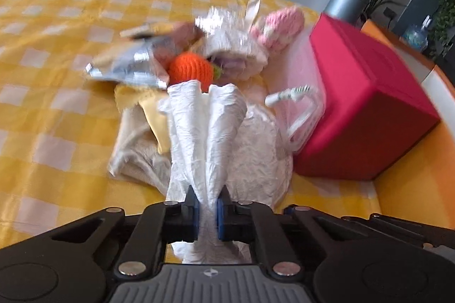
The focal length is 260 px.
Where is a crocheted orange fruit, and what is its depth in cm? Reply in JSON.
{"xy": [188, 66], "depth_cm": 21.6}
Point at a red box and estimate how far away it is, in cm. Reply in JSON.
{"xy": [378, 111], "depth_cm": 16.8}
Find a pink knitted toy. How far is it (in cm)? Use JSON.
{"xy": [275, 31], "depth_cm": 27.3}
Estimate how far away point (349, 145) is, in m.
0.201
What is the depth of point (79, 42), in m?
0.261
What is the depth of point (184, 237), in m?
0.097
